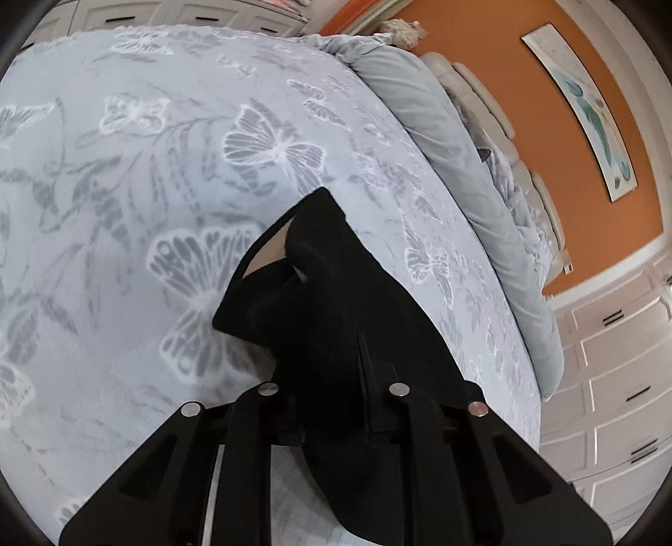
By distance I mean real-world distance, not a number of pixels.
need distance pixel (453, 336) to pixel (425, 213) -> 24.2 centimetres
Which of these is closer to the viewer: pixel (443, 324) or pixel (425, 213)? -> pixel (443, 324)
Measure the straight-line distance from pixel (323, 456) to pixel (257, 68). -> 46.4 centimetres
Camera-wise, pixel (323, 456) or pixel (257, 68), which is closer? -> pixel (323, 456)
